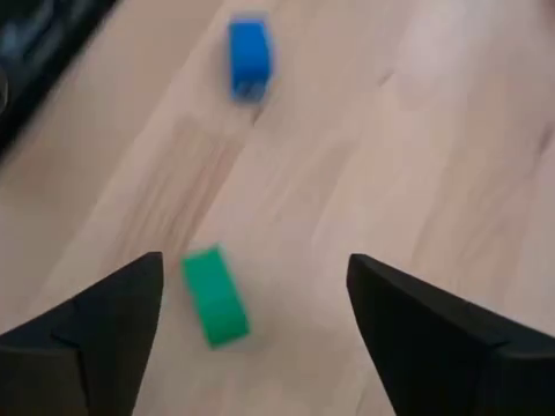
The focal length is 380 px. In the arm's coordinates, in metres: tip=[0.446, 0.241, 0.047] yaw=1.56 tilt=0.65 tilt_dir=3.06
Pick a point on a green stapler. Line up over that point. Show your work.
Green stapler: pixel (216, 297)
Where the gripper would land: (241, 287)
Gap right in the image ≈ -0.011 m
Gap up in the image ≈ -0.005 m
Image right, in the arm's axes = (cos(yaw), sin(yaw)) = (cos(1.56), sin(1.56)) = (0.011, 1.000)
Image up, in the arm's axes = (-sin(yaw), cos(yaw)) = (-1.000, 0.011)
Move = gap right * image right + gap up * image up = -0.011 * (0.011, 1.000) + (-0.005) * (-1.000, 0.011) = (0.005, -0.011) m
Goal = tip + move = (0.446, 0.241) + (0.005, -0.011) = (0.451, 0.230) m
Length of the move = sqrt(0.005^2 + (-0.011)^2) = 0.012 m
Already lined up (within 0.02 m)? 0.012 < 0.02, so yes
